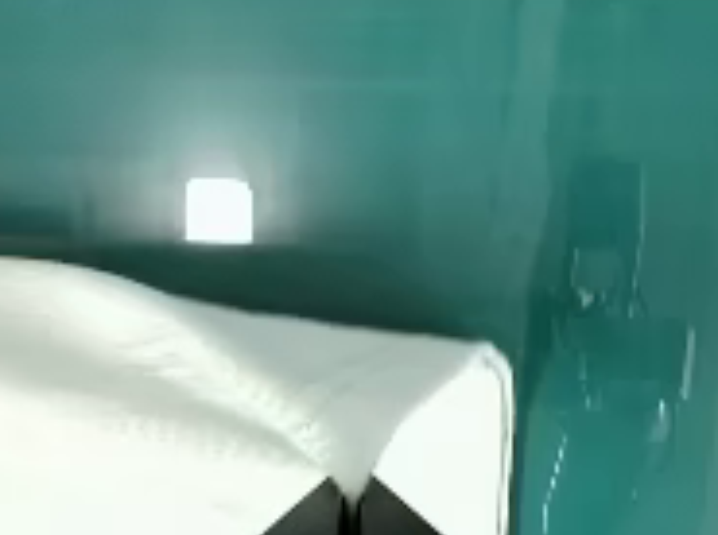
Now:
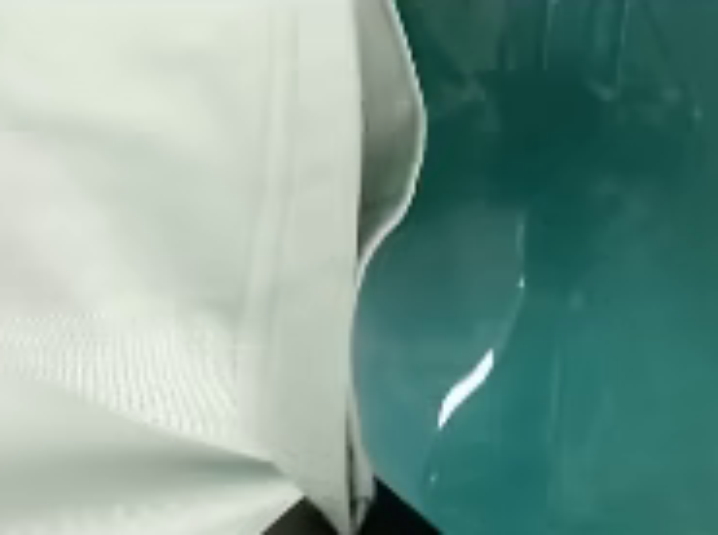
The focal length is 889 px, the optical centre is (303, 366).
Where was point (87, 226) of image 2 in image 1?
out of view
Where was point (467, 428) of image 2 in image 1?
out of view
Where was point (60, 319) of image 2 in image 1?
out of view
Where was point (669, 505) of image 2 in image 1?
out of view
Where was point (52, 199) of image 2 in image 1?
out of view
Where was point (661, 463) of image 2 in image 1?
out of view
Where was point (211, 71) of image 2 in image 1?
out of view
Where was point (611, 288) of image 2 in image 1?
out of view
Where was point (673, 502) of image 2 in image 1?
out of view
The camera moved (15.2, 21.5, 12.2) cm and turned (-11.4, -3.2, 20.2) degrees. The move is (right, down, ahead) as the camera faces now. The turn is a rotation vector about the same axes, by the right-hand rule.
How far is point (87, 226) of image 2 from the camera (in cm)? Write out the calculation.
Match in image 1: out of view, so can't triangulate
Depth by eye ≈ 27.4 cm
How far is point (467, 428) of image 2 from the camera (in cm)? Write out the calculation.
Match in image 1: out of view, so can't triangulate
Depth by eye ≈ 31.0 cm
